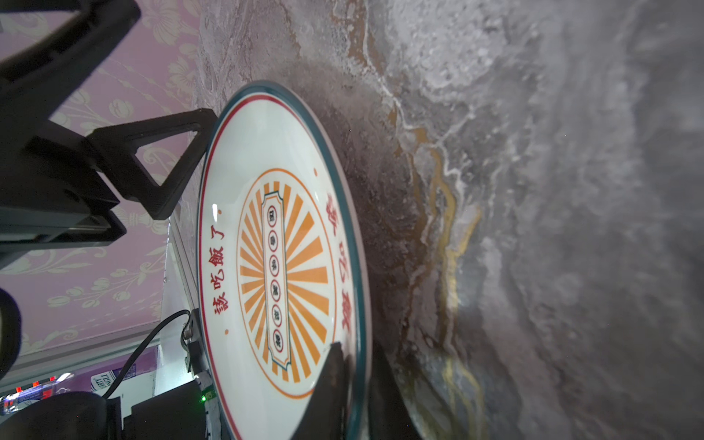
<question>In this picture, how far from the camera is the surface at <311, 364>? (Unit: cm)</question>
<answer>12.8 centimeters.</answer>
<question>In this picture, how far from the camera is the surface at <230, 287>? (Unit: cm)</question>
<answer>19.5 centimeters.</answer>
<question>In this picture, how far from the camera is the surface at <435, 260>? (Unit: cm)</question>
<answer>8.5 centimeters.</answer>
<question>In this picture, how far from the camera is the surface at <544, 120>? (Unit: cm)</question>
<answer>6.3 centimeters.</answer>
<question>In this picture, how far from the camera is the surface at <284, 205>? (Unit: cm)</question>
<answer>14.3 centimeters.</answer>
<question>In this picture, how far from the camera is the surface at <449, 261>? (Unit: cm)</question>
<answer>8.1 centimeters.</answer>
